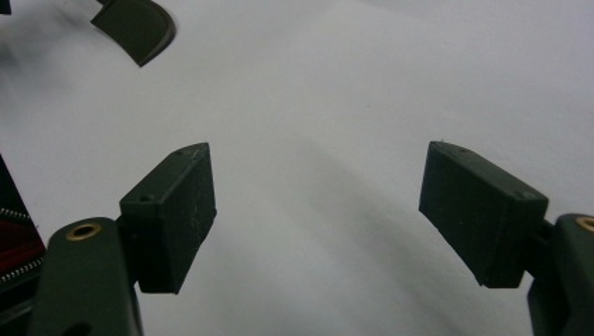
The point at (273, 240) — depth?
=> It's 15.0 cm away.
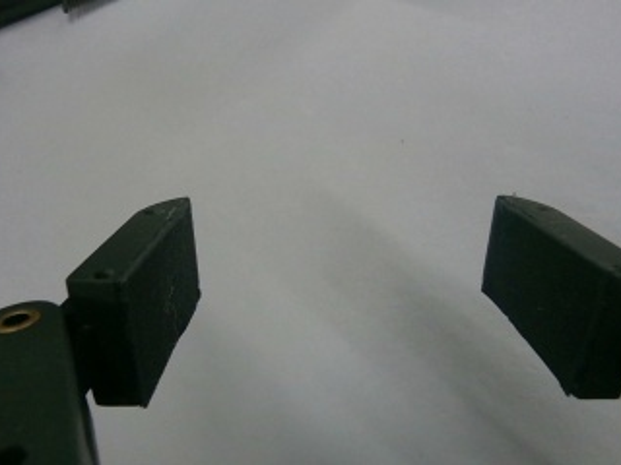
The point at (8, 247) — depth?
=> It's 20.8 cm away.
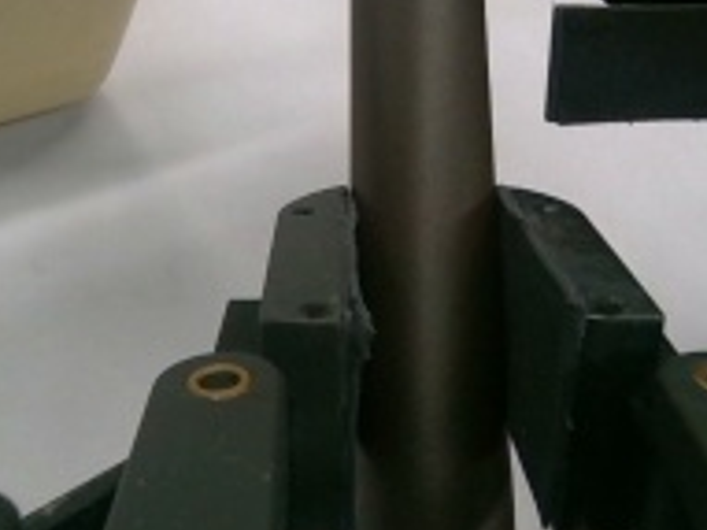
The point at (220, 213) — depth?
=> It's 25.4 cm away.
